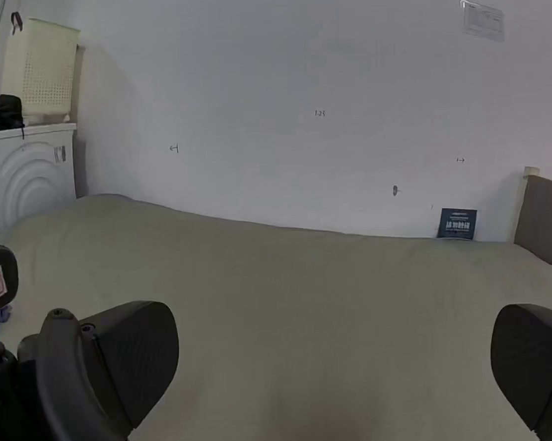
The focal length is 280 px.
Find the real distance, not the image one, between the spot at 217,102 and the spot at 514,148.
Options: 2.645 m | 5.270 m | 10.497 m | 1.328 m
1.328 m

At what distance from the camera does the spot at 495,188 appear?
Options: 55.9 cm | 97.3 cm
97.3 cm

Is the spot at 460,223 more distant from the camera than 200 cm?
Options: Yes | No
No

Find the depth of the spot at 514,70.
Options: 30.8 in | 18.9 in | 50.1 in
30.8 in

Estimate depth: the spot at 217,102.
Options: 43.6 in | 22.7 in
43.6 in

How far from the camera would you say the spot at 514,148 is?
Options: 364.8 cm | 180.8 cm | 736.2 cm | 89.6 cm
89.6 cm

